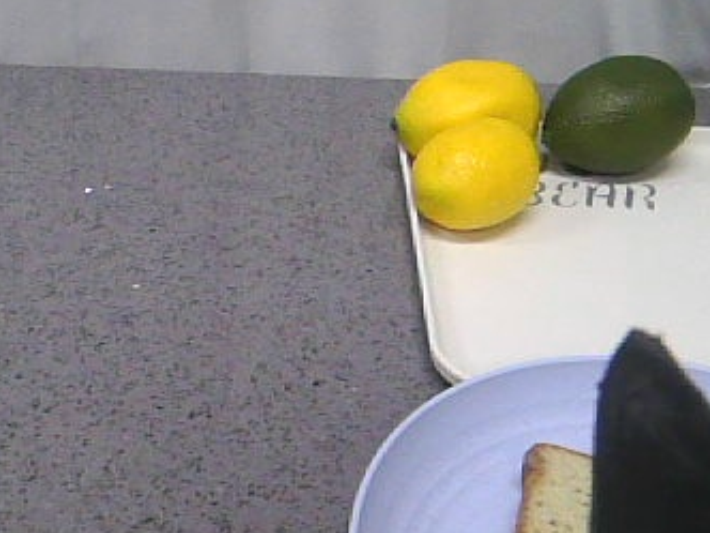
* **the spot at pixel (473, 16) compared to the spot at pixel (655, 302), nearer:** the spot at pixel (655, 302)
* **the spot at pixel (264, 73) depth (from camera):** 75.2 cm
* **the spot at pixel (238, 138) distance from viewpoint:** 65.6 cm
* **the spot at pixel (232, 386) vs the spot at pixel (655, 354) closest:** the spot at pixel (655, 354)
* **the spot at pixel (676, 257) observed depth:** 55.9 cm
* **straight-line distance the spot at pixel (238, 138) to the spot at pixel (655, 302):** 27.2 cm
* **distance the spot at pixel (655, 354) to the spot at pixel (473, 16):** 66.6 cm
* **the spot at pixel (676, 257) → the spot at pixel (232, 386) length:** 24.9 cm
